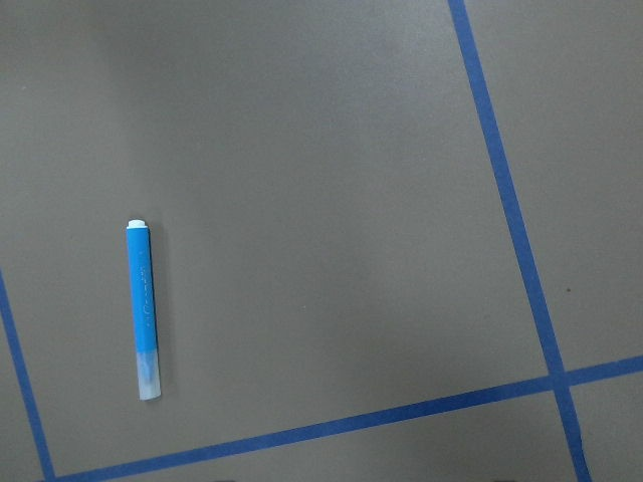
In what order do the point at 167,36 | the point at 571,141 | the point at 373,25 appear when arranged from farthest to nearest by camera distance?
the point at 167,36 → the point at 373,25 → the point at 571,141

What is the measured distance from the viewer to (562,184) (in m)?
0.307

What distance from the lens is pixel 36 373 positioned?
1.219 feet

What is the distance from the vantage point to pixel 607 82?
0.990ft

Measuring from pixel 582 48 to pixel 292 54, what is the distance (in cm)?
19.5

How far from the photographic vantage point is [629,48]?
0.300 metres

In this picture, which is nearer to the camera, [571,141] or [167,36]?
[571,141]

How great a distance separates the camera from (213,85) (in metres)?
0.346

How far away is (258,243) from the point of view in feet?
1.120

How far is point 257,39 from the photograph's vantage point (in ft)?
1.115

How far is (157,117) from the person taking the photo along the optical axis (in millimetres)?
354

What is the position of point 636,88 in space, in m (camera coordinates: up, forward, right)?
(0.098, 0.299, 0.204)

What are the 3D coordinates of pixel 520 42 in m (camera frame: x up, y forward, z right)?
(0.132, 0.310, 0.134)

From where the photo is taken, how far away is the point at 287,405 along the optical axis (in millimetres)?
339

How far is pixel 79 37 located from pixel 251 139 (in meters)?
0.164

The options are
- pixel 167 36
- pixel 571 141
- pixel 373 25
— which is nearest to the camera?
pixel 571 141

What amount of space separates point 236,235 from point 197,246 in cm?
3.2

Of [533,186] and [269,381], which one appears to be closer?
[533,186]

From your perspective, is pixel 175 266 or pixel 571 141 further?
pixel 175 266

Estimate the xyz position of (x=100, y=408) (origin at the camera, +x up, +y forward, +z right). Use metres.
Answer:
(-0.132, 0.363, -0.173)

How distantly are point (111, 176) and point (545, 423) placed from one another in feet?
1.185

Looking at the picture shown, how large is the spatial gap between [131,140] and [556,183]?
30.9cm

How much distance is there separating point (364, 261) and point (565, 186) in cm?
14.2
